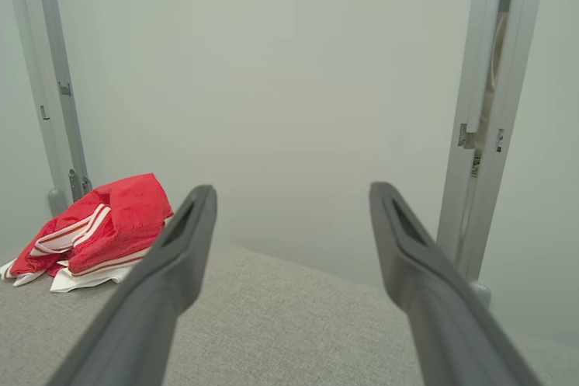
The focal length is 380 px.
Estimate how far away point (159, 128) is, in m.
0.912
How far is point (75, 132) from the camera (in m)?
1.051
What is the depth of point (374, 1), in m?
0.589
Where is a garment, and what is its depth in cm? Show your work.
Position in the image: (112, 223)
Endpoints: (1, 274), (166, 197)
Size in pixels = sqrt((166 - 1)**2 + (274 - 197)**2) = 182 px
Actual size ~ 20.9 cm
Distance from the camera = focal length * actual size / size in pixels = 380 * 20.9 / 182 = 43.6 cm
